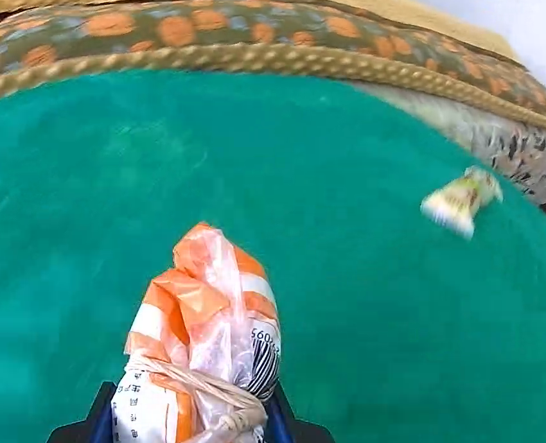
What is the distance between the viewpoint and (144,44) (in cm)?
35.4

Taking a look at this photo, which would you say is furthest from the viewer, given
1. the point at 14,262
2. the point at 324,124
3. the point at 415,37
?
the point at 415,37

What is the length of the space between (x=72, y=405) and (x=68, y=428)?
56 mm

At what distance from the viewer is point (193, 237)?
14.6cm

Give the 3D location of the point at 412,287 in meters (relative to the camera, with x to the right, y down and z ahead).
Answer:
(0.081, 0.035, 0.216)

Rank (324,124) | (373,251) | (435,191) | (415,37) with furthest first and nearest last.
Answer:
(415,37) → (324,124) → (435,191) → (373,251)

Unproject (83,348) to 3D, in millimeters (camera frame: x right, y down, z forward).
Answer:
(-77, 51, 142)

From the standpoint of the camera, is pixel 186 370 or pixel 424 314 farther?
pixel 424 314

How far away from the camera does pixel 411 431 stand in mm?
150

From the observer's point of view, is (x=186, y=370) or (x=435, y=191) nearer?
(x=186, y=370)

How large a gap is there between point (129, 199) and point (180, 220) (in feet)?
0.11

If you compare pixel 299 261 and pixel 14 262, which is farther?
pixel 299 261

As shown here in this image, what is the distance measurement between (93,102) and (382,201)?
23.2cm

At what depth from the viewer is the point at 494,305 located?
0.23 m

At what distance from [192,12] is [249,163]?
0.787ft

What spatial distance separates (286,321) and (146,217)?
0.306 feet

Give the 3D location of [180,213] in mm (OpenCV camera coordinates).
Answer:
(-51, -5, 213)

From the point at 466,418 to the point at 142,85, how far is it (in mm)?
337

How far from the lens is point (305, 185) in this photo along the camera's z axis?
26.1cm

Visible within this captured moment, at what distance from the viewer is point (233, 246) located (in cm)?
13.9

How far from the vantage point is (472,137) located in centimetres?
64.3

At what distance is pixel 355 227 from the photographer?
0.24 metres

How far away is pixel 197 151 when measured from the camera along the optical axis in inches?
10.31
